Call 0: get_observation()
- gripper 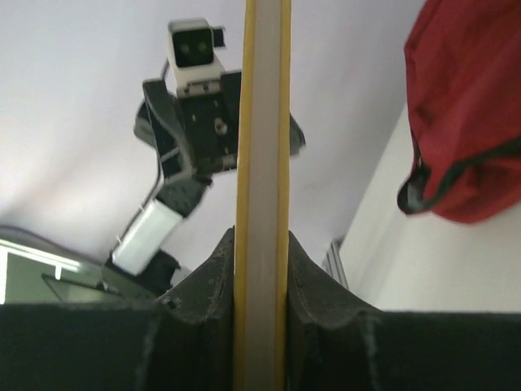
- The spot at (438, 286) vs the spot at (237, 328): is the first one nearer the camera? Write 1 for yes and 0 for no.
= 0
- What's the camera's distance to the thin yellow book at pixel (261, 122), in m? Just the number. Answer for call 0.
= 0.096
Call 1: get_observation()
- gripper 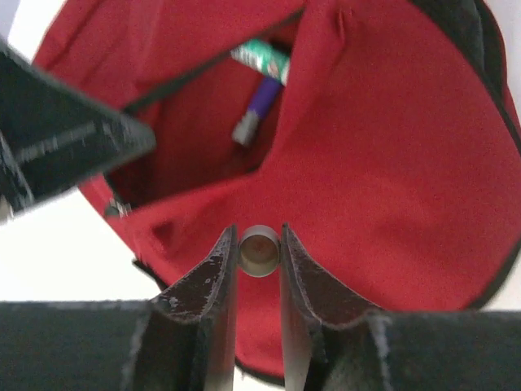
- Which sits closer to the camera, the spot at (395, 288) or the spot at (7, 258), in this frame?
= spot at (395, 288)
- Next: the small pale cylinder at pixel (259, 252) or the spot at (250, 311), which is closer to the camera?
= small pale cylinder at pixel (259, 252)
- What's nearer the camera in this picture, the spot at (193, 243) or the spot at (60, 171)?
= spot at (60, 171)
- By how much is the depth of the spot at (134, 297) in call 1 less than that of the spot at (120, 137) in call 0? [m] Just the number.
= 0.508
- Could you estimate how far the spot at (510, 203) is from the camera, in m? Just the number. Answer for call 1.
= 0.221
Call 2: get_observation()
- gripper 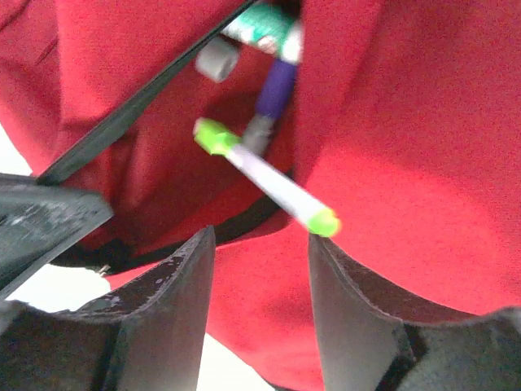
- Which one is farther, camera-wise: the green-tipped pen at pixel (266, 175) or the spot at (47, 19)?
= spot at (47, 19)
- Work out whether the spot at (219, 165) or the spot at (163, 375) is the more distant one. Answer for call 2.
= spot at (219, 165)
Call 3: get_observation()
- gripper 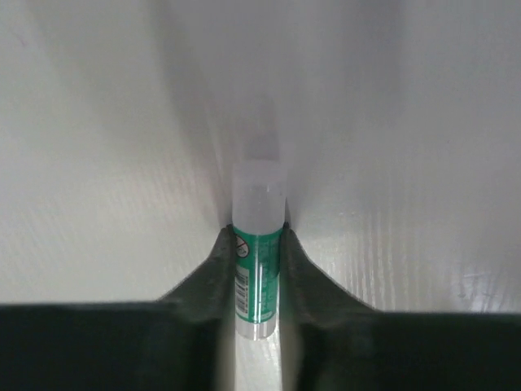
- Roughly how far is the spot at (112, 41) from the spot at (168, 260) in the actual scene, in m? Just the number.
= 0.091
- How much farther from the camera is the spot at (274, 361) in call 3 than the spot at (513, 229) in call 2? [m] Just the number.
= 0.029
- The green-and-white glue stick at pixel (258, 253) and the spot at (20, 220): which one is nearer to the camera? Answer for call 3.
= green-and-white glue stick at pixel (258, 253)
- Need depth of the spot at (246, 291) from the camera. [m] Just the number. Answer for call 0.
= 0.085
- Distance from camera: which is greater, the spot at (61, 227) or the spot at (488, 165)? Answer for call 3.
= spot at (61, 227)
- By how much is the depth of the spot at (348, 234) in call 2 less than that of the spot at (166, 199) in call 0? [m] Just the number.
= 0.279
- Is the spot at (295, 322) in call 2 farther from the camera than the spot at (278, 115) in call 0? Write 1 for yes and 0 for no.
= 1
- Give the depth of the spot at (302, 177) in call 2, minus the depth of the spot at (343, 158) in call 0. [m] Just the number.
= -0.704
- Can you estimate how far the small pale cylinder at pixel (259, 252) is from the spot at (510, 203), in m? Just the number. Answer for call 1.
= 0.186
